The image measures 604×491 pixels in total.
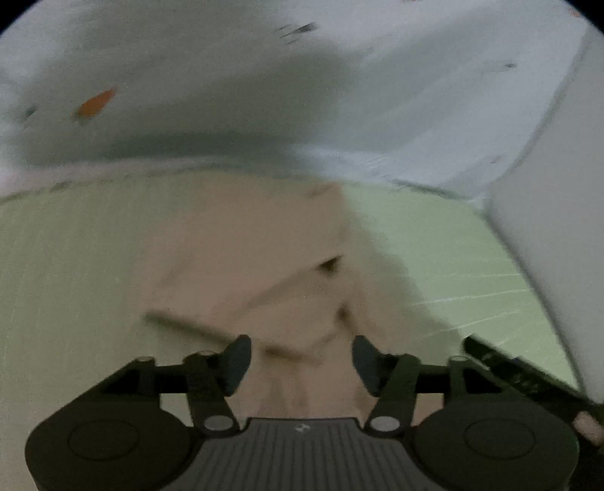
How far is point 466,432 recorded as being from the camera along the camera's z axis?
0.052 metres

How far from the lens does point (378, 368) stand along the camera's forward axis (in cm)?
10.1

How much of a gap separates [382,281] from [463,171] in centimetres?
51.0

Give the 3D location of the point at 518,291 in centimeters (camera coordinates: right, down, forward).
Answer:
(49.7, 2.8, 52.2)

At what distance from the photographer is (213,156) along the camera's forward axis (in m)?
0.408

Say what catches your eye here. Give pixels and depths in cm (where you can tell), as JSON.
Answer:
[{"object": "pale pink-beige garment", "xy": [249, 257], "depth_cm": 32.5}, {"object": "white wall", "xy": [559, 189]}, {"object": "light blue sheet", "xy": [227, 94], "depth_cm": 33.3}, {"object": "light green checked bed cover", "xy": [68, 264], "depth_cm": 23.3}]

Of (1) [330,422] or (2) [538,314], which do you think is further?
(2) [538,314]

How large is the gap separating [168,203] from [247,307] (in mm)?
196

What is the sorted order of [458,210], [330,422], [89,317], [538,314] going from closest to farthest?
[330,422], [89,317], [538,314], [458,210]

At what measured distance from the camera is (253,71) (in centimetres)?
31.8

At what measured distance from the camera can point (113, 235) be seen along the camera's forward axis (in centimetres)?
28.0

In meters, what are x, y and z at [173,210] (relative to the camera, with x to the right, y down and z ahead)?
(-0.180, -0.092, 0.338)

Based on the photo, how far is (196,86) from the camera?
1.001 feet

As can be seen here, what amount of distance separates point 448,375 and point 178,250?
303mm

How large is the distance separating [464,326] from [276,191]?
373 millimetres

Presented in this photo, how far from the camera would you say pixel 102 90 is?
242mm

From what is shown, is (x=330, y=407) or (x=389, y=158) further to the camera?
(x=389, y=158)

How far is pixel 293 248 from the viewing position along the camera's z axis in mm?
356
